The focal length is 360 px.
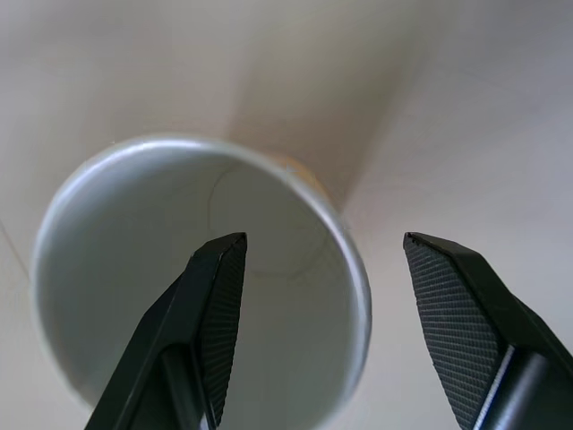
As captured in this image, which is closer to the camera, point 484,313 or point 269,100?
point 484,313

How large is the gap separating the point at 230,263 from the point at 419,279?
0.05m

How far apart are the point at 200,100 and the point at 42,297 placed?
0.11 metres

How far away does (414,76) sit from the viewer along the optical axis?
147 mm

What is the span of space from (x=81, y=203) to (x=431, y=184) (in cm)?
13.6

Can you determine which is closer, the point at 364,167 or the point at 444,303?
the point at 444,303

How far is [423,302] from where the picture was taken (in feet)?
0.30

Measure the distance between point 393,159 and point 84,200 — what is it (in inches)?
4.88

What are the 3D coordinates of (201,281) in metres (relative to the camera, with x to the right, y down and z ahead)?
(-0.017, 0.013, 0.069)

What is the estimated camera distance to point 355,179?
160 mm

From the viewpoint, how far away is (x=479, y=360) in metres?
0.07

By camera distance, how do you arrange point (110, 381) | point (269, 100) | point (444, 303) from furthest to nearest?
1. point (269, 100)
2. point (444, 303)
3. point (110, 381)

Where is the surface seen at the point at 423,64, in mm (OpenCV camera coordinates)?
(57, -64, 145)

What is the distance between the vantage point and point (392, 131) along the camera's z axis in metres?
0.15

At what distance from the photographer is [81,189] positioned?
0.07 metres

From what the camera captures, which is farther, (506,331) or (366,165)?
(366,165)

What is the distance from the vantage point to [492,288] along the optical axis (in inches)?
2.67

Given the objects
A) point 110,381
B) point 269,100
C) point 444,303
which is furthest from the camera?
point 269,100

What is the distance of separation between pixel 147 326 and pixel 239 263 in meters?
0.03

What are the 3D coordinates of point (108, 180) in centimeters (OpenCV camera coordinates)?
(-4.0, -0.8, 7.9)

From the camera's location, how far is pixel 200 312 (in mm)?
63

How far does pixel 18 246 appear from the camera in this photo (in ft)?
0.66
